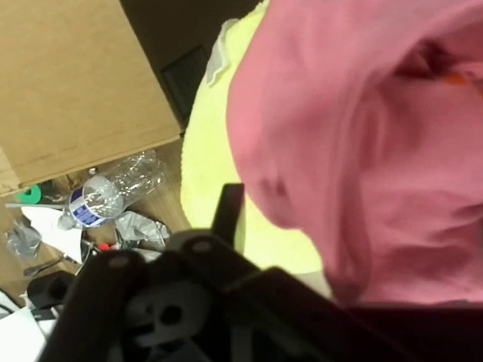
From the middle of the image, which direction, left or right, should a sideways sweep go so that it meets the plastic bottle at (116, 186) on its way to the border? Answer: Left
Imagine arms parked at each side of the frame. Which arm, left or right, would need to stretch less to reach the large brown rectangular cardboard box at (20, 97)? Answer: Left
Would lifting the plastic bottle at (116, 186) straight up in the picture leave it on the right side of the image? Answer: No
